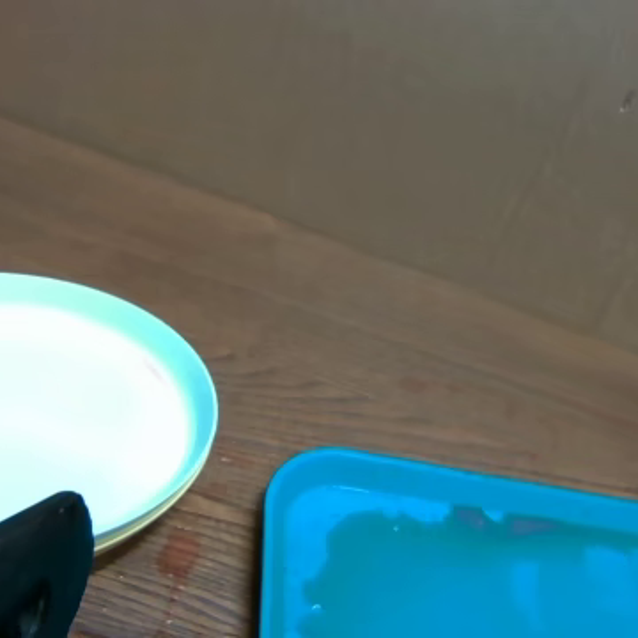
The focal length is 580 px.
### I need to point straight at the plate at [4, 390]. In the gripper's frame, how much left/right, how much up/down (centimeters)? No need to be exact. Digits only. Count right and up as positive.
[-19, -9]

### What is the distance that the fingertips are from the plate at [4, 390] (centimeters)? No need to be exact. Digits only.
27

